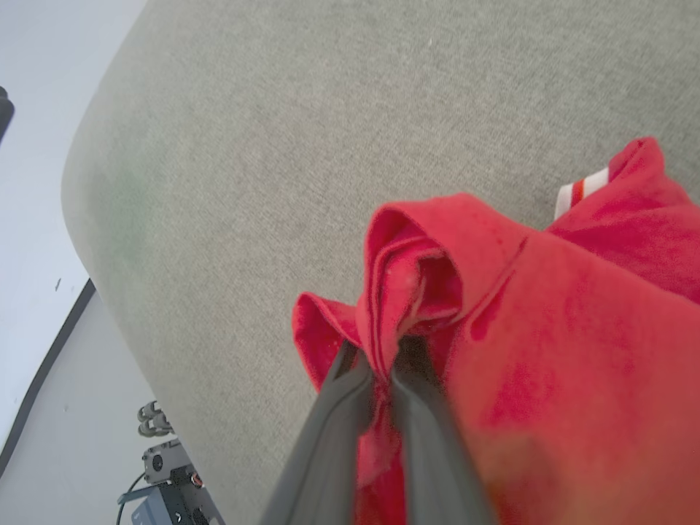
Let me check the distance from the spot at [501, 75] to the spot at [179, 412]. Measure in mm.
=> 262 millimetres.
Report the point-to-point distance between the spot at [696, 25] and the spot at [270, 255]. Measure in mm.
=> 213 millimetres.
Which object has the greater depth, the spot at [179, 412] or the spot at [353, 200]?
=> The spot at [179, 412].
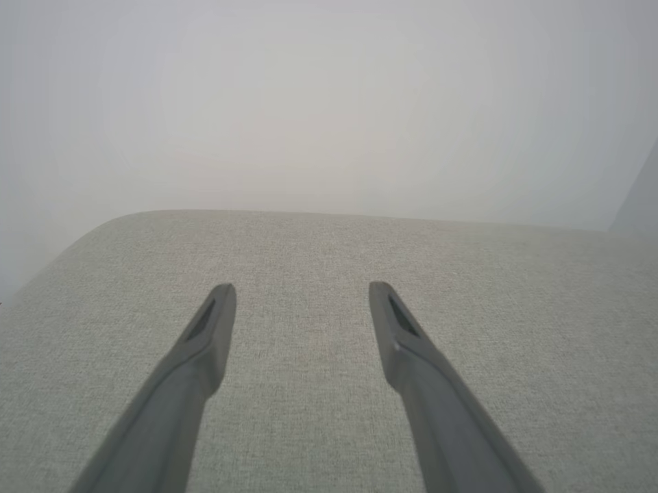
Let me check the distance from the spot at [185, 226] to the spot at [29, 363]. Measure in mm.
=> 237 millimetres.
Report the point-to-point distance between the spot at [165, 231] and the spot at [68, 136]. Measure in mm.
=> 402 millimetres.
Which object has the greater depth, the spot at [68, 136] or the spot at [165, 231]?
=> The spot at [68, 136].
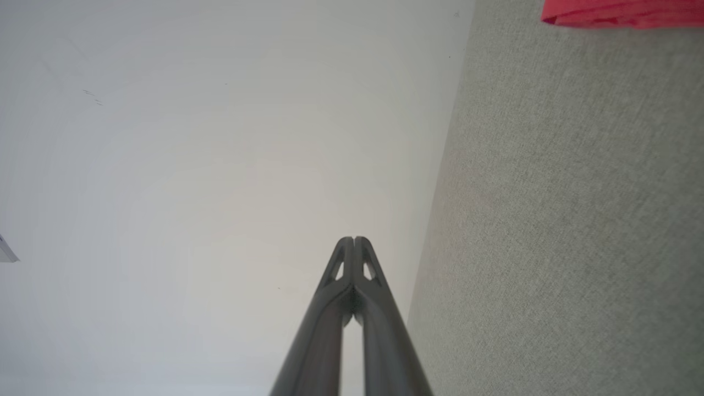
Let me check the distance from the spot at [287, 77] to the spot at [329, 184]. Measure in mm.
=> 226 millimetres.
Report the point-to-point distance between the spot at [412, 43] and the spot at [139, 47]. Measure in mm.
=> 473 millimetres.
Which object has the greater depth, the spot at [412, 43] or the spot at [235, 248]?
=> The spot at [235, 248].
